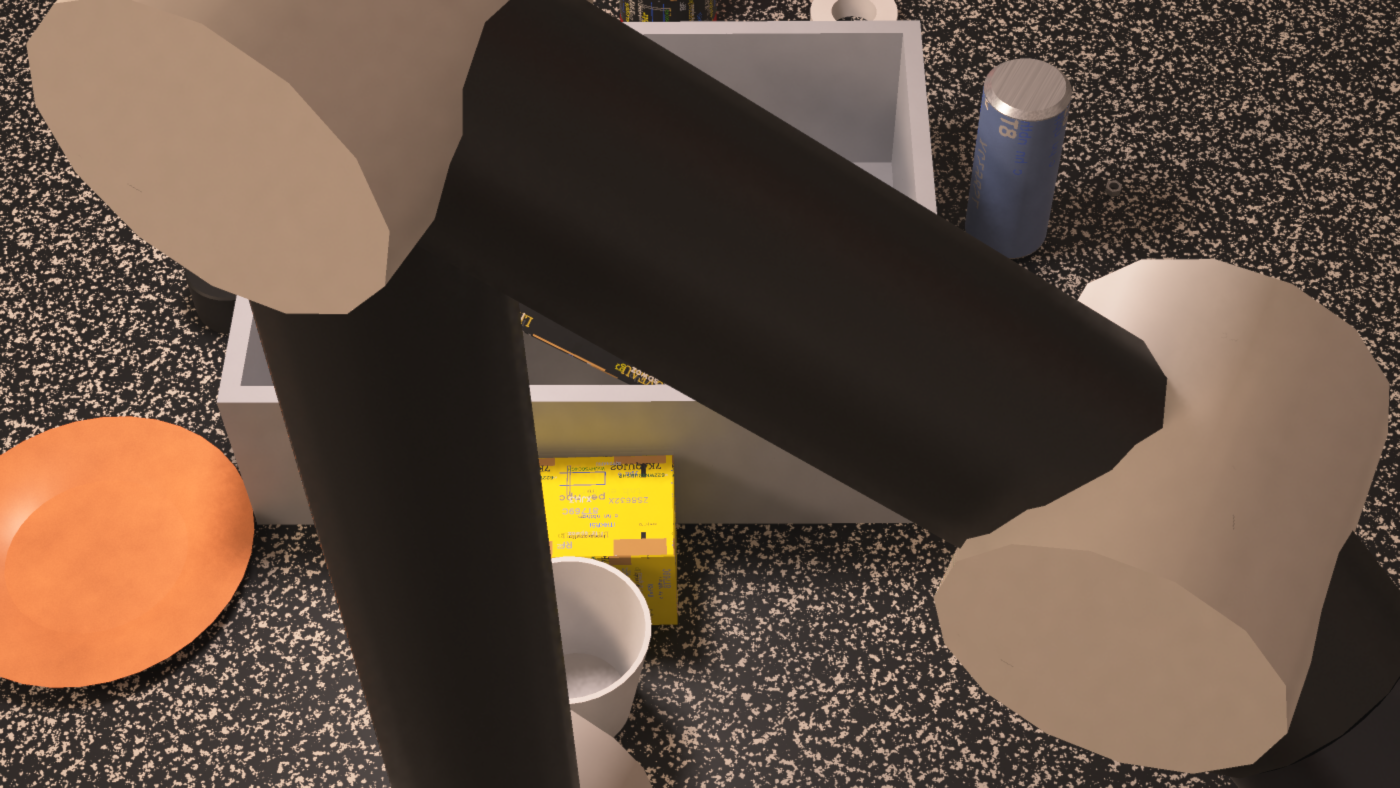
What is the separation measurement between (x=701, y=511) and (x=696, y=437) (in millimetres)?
74

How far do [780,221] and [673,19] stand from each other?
90.2 centimetres

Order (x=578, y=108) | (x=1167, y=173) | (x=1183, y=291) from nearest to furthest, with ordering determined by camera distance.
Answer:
(x=578, y=108)
(x=1183, y=291)
(x=1167, y=173)

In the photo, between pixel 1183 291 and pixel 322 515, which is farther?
pixel 322 515

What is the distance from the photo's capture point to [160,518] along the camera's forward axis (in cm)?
119.8

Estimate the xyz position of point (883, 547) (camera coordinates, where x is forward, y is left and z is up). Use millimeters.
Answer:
(1184, -107, -90)

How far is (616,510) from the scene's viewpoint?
111.4cm

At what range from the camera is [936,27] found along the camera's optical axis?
144.9 centimetres

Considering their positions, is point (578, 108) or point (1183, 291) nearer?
point (578, 108)

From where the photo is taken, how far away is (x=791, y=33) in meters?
1.274

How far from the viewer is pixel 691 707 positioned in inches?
44.18

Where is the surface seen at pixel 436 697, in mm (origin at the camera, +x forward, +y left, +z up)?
(745, 97, -111)

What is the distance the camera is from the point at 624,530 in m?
1.106

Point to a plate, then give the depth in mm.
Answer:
[114, 548], 1186 mm

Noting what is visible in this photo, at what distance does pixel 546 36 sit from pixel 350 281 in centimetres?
8.0

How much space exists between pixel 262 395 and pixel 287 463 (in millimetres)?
58

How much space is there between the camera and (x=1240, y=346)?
0.583 meters

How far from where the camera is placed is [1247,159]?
4.486 feet
